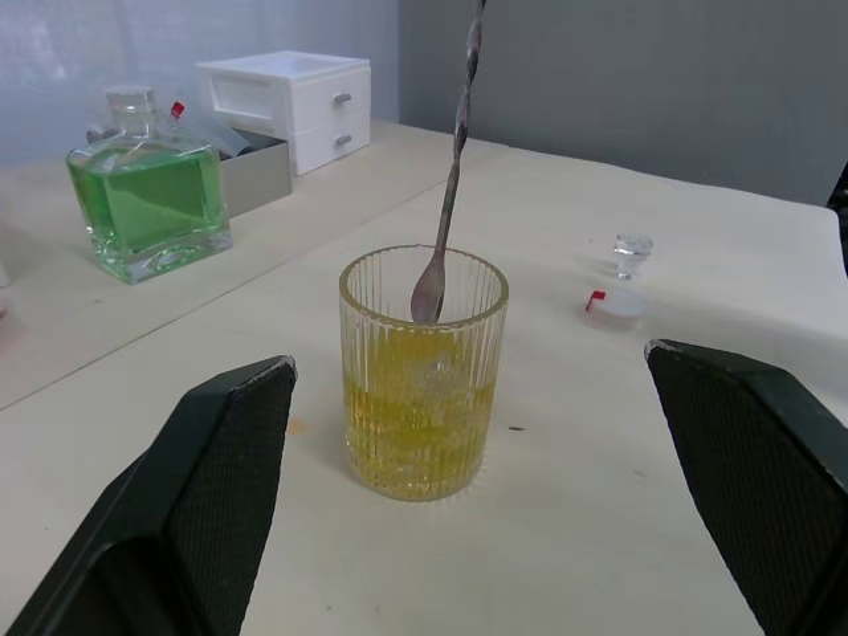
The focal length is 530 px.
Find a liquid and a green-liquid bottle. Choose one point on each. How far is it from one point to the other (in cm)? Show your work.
Liquid: at (419, 418), depth ≈ 21.4 cm
Green-liquid bottle: at (146, 182), depth ≈ 36.8 cm
Gap in the image plane ≈ 23.8 cm
Depth gap = 36.8 - 21.4 = 15.4 cm
Total distance = sqrt(gap in the image plane^2 + depth gap^2) = sqrt(23.8^2 + 15.4^2) = 28.3 cm
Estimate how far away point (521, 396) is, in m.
0.298
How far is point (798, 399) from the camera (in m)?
0.069
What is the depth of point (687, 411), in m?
0.088
